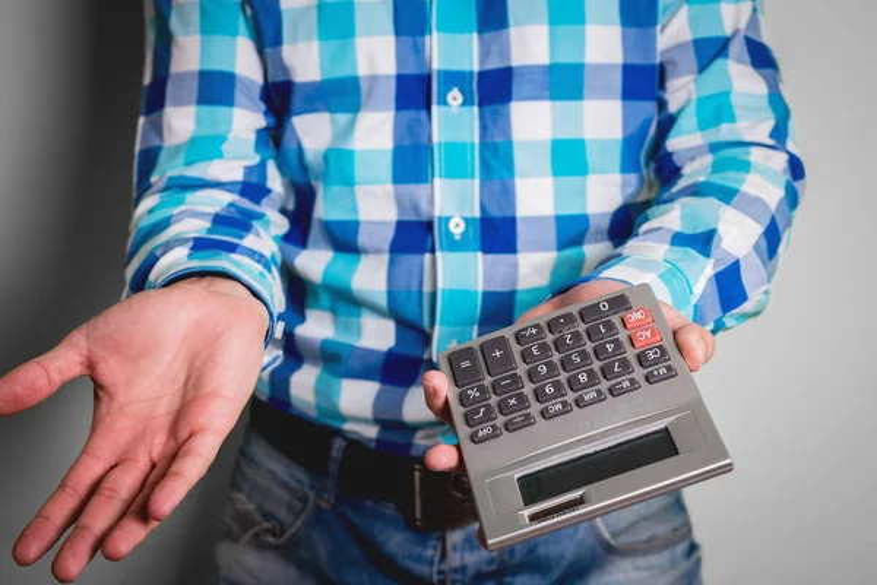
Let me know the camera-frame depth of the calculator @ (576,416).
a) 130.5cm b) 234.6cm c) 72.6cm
c)
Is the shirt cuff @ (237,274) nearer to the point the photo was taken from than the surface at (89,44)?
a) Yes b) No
a)
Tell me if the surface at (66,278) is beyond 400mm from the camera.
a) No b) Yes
b)
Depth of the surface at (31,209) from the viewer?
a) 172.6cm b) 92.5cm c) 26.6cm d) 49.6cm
b)
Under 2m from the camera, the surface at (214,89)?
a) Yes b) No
a)
